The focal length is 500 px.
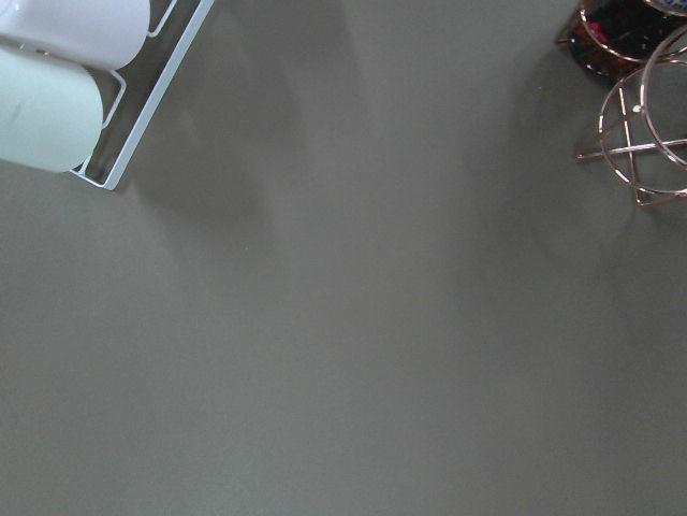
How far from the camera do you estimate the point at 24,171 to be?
0.436 m

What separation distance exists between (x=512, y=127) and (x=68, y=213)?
14.76 inches

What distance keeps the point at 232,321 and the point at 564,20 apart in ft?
1.153

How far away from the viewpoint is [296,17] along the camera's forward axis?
410mm

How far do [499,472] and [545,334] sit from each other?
0.109 m

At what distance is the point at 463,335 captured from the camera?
0.384 metres

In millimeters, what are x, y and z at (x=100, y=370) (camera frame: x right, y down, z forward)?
(-205, 92, 419)

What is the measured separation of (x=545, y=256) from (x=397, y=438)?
0.180 m

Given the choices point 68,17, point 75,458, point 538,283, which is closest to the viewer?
point 68,17

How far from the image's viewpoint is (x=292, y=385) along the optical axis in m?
0.399

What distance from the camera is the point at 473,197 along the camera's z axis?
387 mm

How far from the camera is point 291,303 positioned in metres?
0.401

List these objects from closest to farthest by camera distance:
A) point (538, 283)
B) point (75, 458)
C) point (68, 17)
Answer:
point (68, 17) < point (538, 283) < point (75, 458)

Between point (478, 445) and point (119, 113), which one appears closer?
point (478, 445)

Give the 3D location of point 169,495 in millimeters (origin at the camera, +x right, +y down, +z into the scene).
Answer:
(-143, 191, 408)

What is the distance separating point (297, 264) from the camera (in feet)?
1.319

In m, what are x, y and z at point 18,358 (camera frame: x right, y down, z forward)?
(-0.281, 0.084, 0.429)

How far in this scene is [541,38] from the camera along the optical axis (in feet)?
1.264

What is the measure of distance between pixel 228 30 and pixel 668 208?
14.73 inches

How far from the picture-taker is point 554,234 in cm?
37.9

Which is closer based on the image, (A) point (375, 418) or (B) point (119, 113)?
(A) point (375, 418)

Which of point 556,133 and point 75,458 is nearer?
point 556,133

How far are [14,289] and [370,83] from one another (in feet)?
1.154
